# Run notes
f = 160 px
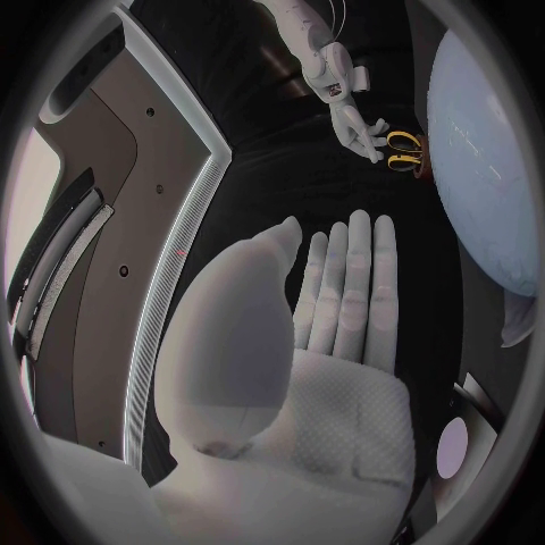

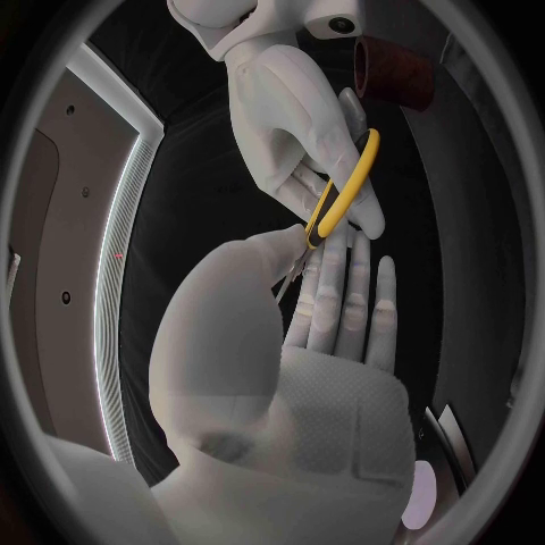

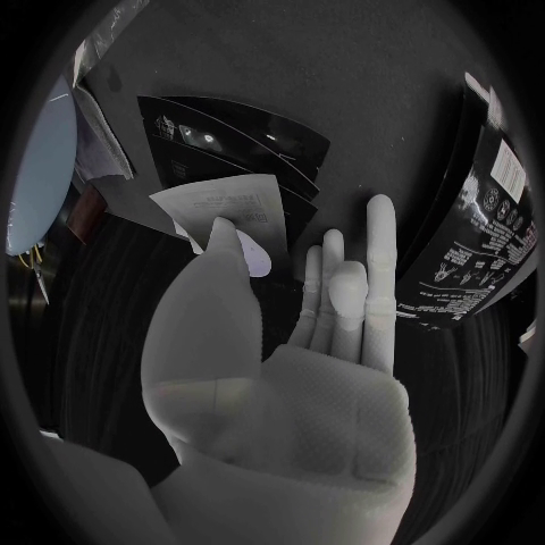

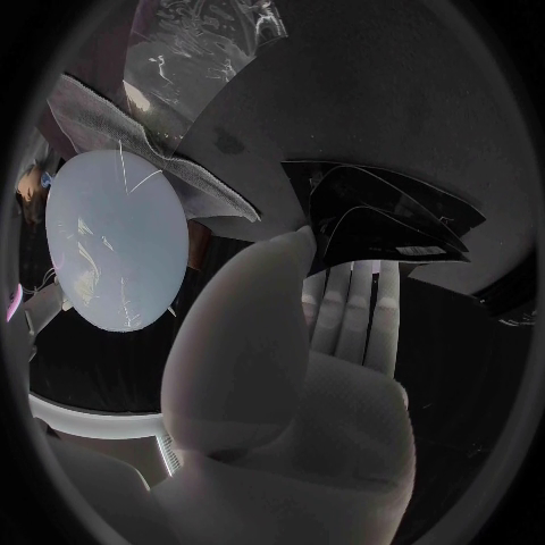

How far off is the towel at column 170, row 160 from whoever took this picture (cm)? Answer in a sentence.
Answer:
The distance from the camera to the towel at column 170, row 160 is 11.6 centimeters.
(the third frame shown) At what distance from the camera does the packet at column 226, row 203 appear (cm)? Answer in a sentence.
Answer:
Relative to the camera, the packet at column 226, row 203 sits at a depth of 11.5 centimeters.
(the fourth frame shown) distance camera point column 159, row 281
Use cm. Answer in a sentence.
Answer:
Seen from the camera, point column 159, row 281 lies at a depth of 14.2 centimeters.
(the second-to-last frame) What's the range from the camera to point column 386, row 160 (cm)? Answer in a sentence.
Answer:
The distance from the camera to point column 386, row 160 comes out to 6.6 centimeters.
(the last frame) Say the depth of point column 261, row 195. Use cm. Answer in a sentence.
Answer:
Seen from the camera, point column 261, row 195 lies at a depth of 15.3 centimeters.
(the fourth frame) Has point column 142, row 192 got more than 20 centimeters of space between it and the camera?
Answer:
no
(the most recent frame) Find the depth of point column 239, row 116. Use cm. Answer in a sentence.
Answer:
From where the picture was taken, point column 239, row 116 is about 7.1 centimeters away.
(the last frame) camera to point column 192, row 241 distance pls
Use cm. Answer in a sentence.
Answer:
Point column 192, row 241 sits 39.5 centimeters from the camera.
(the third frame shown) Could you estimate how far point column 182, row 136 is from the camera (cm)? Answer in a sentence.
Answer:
Relative to the camera, point column 182, row 136 sits at a depth of 8.2 centimeters.
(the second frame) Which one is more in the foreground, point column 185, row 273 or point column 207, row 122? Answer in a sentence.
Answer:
Point column 185, row 273 and point column 207, row 122 differ in depth, and the closer of them is point column 185, row 273.
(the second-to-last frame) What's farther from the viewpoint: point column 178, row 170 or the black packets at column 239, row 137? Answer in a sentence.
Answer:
Measured from the camera, the farther of point column 178, row 170 and the black packets at column 239, row 137 is point column 178, row 170.
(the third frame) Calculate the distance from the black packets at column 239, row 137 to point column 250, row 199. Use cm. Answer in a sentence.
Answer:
Taking depth into account, the black packets at column 239, row 137 and point column 250, row 199 are 3.6 centimeters apart.
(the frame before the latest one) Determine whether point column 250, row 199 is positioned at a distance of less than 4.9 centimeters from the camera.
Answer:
no
